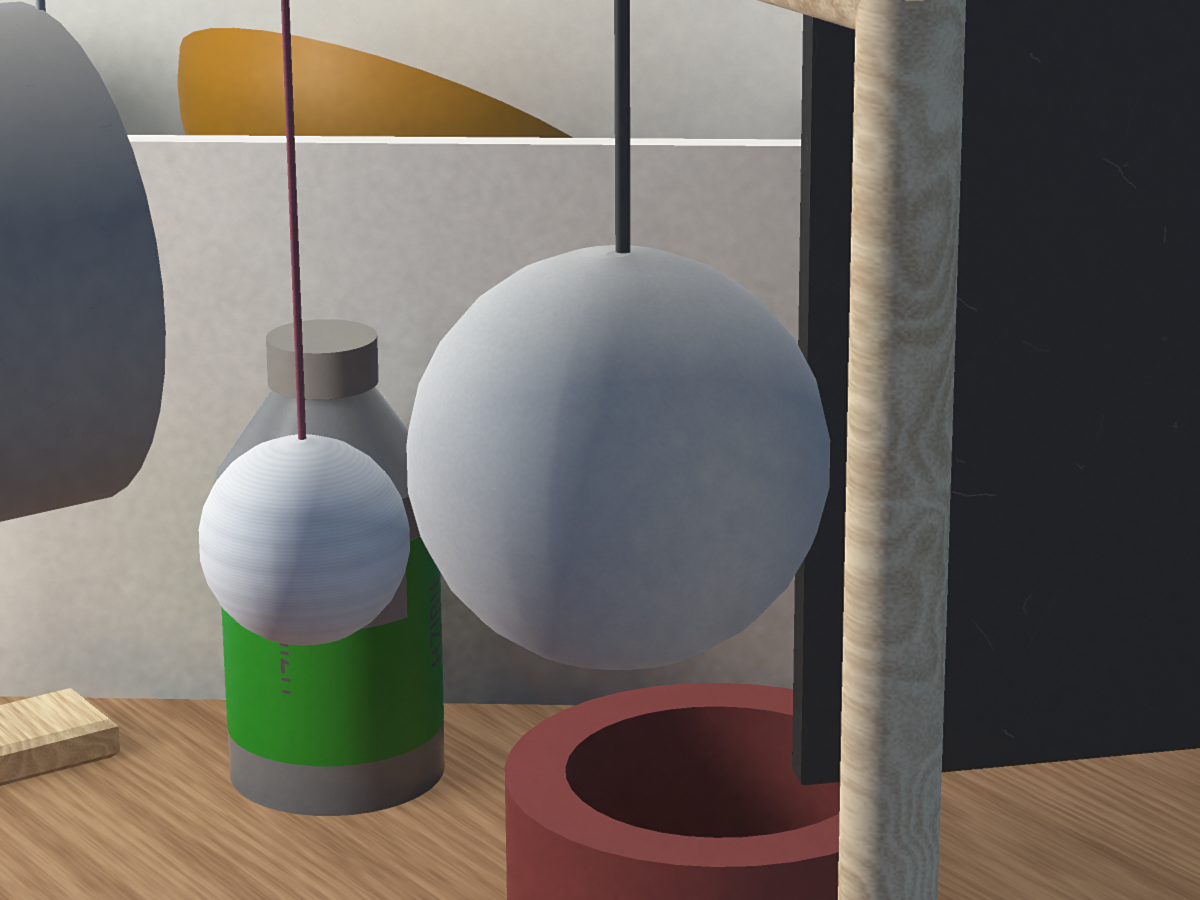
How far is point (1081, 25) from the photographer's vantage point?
698 mm

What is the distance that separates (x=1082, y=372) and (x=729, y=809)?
0.640 feet

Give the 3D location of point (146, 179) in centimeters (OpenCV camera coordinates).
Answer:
(-12.7, -7.6, 92.9)

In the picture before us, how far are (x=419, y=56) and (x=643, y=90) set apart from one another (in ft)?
0.263

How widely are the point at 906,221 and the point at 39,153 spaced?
0.857ft

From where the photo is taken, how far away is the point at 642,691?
2.848 ft

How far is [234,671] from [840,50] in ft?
0.993

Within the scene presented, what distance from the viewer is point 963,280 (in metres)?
0.712

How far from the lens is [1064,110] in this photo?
0.704 m

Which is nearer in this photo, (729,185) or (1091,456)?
(1091,456)

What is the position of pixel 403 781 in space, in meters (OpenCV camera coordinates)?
(-0.054, 0.091, 0.913)

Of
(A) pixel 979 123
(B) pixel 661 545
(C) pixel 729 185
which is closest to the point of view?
(B) pixel 661 545

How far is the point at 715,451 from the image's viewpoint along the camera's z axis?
0.492 meters

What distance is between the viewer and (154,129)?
1186mm

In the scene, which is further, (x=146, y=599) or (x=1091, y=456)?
(x=146, y=599)

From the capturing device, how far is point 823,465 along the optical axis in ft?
1.679

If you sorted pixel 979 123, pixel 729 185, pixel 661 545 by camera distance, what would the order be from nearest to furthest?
pixel 661 545 < pixel 979 123 < pixel 729 185

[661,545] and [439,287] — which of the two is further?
[439,287]

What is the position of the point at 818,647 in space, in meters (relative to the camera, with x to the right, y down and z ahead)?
(0.048, 0.044, 0.734)

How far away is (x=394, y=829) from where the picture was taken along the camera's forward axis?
90.1cm

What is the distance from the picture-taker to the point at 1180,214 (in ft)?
2.352

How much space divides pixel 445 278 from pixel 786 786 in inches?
7.08

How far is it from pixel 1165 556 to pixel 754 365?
10.53 inches
